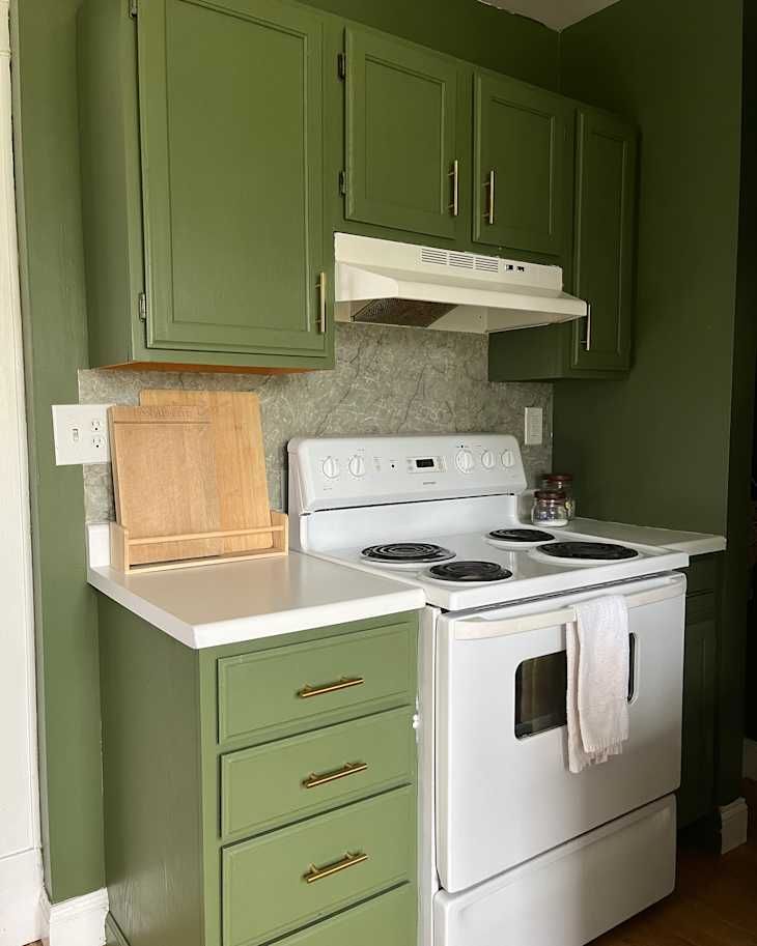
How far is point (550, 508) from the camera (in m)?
2.56
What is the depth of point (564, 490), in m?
2.69
